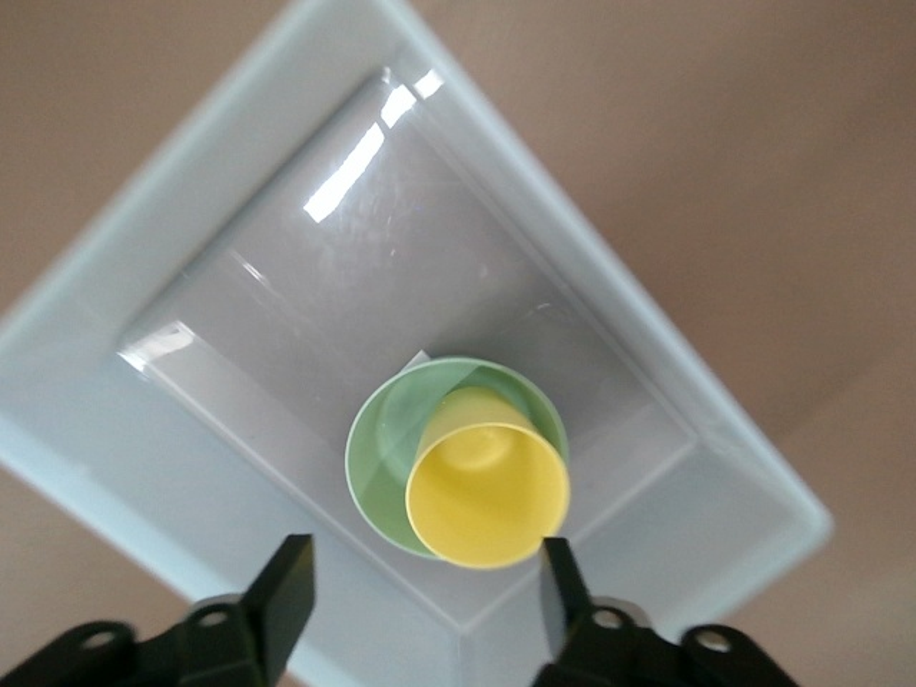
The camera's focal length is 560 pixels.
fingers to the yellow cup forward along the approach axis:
6.4 inches.
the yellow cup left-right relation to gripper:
Right.
